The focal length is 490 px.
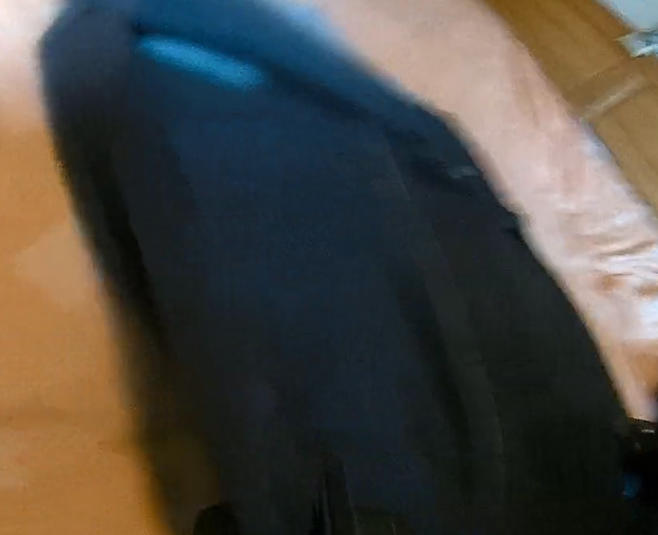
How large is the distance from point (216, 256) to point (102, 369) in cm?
6.6

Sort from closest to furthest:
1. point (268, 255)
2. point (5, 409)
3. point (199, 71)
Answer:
1. point (5, 409)
2. point (268, 255)
3. point (199, 71)

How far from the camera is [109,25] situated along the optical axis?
0.230m

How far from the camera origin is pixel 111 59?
210 millimetres

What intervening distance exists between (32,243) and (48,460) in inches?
3.11

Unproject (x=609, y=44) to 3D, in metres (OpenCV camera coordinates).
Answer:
(0.899, -0.758, 1.301)

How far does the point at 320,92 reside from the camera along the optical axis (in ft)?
1.147

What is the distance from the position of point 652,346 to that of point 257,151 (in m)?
0.829

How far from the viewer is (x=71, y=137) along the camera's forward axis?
0.625 ft

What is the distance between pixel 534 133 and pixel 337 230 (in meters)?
0.905

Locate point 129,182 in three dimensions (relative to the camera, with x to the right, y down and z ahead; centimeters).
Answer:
(-7.6, -3.5, 18.0)

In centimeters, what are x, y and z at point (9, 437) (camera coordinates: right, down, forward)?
(-9.0, 4.5, 11.2)

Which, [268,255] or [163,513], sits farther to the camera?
[268,255]

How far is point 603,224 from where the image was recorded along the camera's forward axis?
0.923m

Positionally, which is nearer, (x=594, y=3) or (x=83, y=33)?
(x=83, y=33)

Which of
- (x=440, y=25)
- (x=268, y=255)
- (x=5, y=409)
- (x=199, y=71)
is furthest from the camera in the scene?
(x=440, y=25)

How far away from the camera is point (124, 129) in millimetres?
195

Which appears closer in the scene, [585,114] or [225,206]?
[225,206]

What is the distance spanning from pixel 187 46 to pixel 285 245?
6.17 inches

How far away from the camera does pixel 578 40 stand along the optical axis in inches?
53.59

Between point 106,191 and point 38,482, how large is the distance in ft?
0.383

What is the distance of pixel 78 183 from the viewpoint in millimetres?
181

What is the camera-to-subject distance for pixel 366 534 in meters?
0.089
